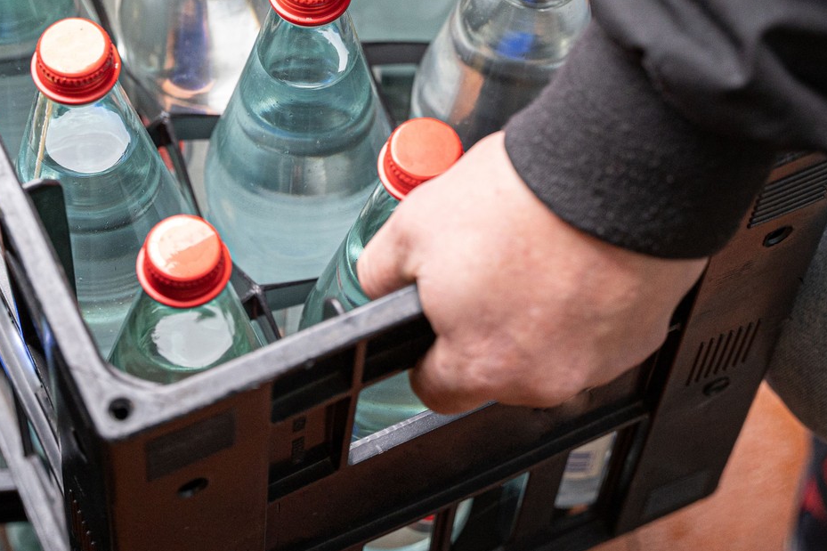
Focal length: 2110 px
range to the black fleece cuff at (633, 159) ... 80cm
